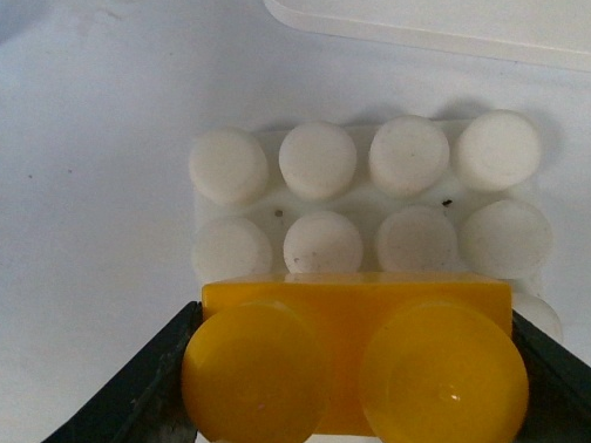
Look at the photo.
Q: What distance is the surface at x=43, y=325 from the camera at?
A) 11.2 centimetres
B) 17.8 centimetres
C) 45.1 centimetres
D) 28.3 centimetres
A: B) 17.8 centimetres
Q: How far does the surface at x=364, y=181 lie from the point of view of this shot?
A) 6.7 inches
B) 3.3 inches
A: A) 6.7 inches
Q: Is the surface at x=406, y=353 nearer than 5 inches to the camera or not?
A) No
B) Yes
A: B) Yes
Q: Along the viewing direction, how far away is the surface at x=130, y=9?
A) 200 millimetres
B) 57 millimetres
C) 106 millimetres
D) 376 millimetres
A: A) 200 millimetres
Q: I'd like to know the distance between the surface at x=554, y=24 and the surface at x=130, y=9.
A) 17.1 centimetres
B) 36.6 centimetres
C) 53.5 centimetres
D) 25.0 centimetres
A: A) 17.1 centimetres
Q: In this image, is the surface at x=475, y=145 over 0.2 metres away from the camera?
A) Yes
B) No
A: B) No
